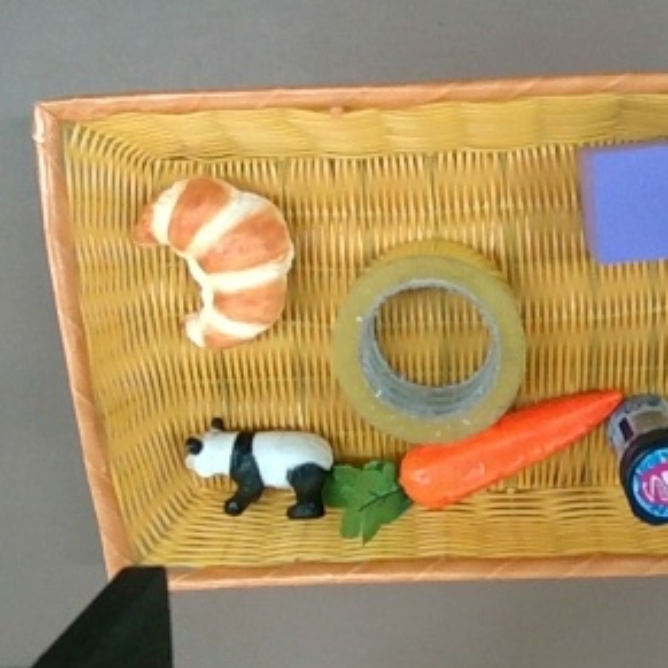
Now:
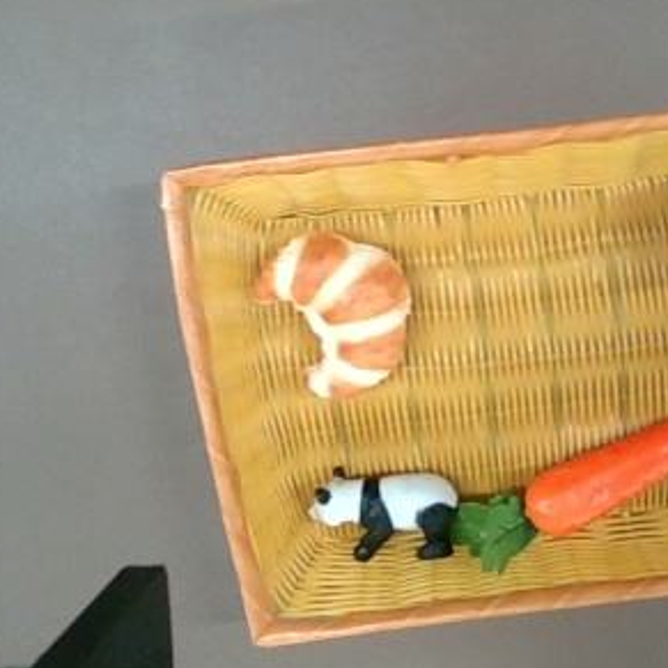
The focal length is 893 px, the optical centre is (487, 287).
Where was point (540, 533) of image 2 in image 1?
[414, 503]
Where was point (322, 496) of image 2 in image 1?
[193, 447]
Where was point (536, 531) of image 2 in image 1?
[409, 500]
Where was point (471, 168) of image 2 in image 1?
[360, 121]
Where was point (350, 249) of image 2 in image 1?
[231, 196]
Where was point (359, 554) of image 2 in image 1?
[229, 508]
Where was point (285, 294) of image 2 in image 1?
[163, 238]
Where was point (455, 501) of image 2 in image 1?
[330, 463]
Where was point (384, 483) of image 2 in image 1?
[258, 438]
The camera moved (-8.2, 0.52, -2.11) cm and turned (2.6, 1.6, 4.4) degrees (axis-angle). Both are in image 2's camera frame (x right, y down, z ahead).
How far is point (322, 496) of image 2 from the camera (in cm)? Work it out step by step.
In image 1: (193, 447)
Lens distortion: small
Without the rotation = (193, 447) rotated by (-2.6, -1.6, -4.4) degrees = (177, 514)
Disparity in x = 177 − 322 = -145 px
Pixels from centre = 177 − 487 = -310 px
Depth = (focal length × move right − pixels from centre × move ahead) / disparity = (893 × (-8.2) − (-310) × (-2.11)) / (-145) = (-7322.6 − 654.1) / (-145) = -7976.7 / (-145) = 55.0 cm
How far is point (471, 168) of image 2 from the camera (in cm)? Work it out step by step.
In image 1: (360, 121)
Lens distortion: small
Without the rotation = (360, 121) rotated by (-2.6, -1.6, -4.4) degrees = (325, 173)
Disparity in x = 325 − 471 = -146 px
Pixels from centre = 325 − 487 = -162 px
Depth = (focal length × move right − pixels from centre × move ahead) / disparity = (893 × (-8.2) − (-162) × (-2.11)) / (-146) = (-7322.6 − 341.82) / (-146) = -7664.42 / (-146) = 52.5 cm
